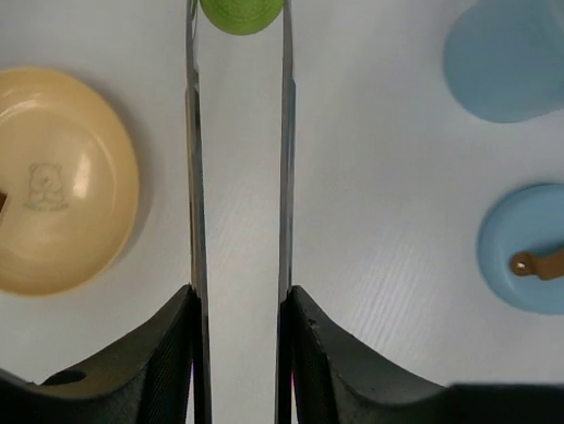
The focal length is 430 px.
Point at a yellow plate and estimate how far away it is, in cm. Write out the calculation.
Position in the image: (42, 140)
Edges: (31, 68), (31, 295)
Apparent size = 295 - 68 = 227 px
Actual size ≈ 19.8 cm
Depth = focal length · actual size / apparent size = 430 · 19.8 / 227 = 37.5 cm
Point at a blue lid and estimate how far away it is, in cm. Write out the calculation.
Position in the image: (539, 218)
Edges: (539, 185), (539, 313)
Apparent size = 313 - 185 = 128 px
Actual size ≈ 10.5 cm
Depth = focal length · actual size / apparent size = 430 · 10.5 / 128 = 35.3 cm
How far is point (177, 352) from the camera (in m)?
0.10
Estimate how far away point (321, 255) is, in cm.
37.8
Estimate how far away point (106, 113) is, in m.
0.36
